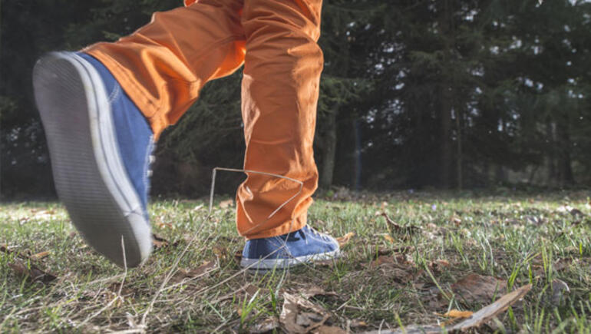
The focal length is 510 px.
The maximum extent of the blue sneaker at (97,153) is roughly 0.270 m.
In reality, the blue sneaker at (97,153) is 0.124 m wide.
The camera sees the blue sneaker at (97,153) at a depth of 0.599 m.
